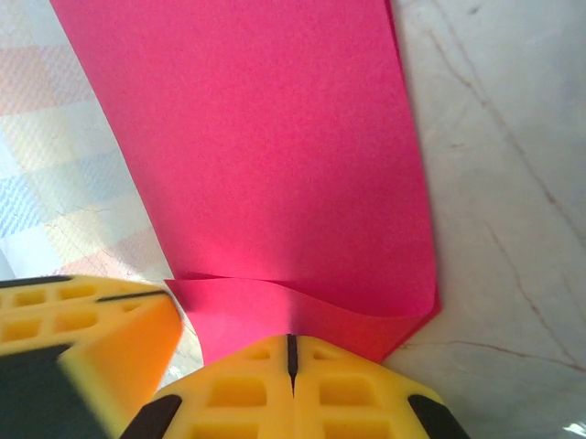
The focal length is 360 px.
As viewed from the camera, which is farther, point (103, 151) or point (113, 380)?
point (103, 151)

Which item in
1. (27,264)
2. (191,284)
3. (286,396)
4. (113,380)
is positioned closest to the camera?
(286,396)

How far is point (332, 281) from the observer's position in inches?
2.97

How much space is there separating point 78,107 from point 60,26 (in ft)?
0.088

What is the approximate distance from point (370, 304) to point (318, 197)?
0.077 ft

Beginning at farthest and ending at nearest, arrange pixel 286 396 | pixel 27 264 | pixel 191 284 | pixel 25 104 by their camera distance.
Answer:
pixel 27 264 → pixel 25 104 → pixel 191 284 → pixel 286 396

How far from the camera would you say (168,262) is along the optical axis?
0.126 m

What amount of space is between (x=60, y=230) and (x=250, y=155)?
0.198 meters

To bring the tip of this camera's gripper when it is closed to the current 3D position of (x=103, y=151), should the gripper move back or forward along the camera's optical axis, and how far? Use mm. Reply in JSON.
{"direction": "forward", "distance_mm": 35}

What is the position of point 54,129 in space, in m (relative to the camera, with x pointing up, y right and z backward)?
(0.039, -0.101, -0.154)

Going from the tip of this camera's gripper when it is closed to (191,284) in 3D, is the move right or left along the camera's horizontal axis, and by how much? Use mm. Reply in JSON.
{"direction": "left", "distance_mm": 33}

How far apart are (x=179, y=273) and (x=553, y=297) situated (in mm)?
107

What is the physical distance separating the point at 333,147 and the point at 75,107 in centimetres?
11.2

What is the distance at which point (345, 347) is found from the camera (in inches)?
3.17

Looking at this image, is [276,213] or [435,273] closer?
[435,273]

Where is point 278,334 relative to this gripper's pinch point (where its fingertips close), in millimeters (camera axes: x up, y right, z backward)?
(4, -4, -4)

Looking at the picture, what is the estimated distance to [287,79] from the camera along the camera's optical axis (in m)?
0.063

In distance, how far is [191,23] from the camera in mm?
72

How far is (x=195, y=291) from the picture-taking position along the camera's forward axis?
0.119 metres

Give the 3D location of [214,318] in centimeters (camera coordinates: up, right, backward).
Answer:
(-3.2, -2.4, -11.8)

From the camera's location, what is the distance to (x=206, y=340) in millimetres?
129

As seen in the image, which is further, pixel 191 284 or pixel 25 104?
pixel 25 104

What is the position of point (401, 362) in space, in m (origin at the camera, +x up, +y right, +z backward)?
(-0.029, 0.023, -0.072)

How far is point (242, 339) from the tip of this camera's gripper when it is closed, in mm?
25

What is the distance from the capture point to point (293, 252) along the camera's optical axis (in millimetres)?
81

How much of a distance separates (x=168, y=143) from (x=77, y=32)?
46 mm

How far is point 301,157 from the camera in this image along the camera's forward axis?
6.8 centimetres
